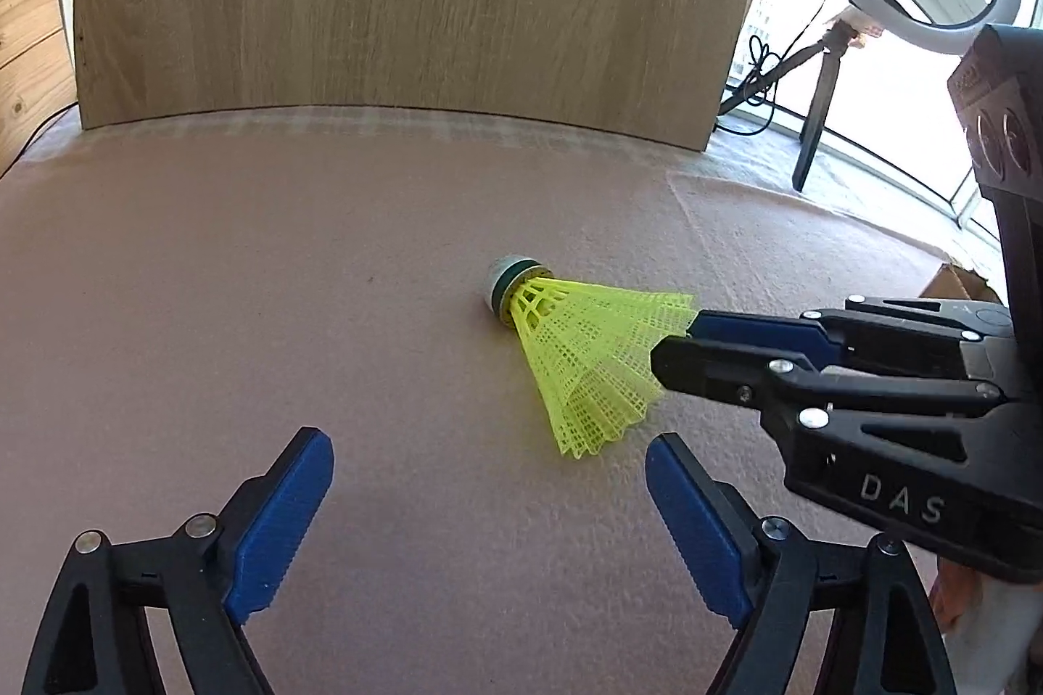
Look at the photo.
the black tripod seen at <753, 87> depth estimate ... 367 millimeters.
